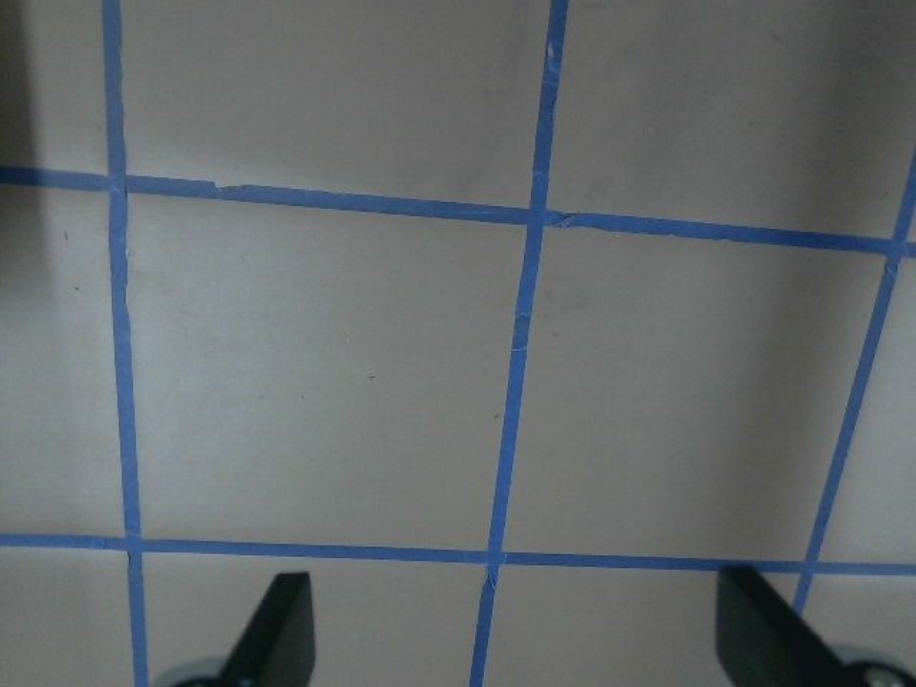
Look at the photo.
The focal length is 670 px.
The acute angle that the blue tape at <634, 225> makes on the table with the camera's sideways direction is 5°.
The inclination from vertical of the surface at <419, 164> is 90°.
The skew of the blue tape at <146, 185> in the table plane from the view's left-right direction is 5°.
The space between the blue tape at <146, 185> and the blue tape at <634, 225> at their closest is 0.6 in.
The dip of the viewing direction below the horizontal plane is 73°.
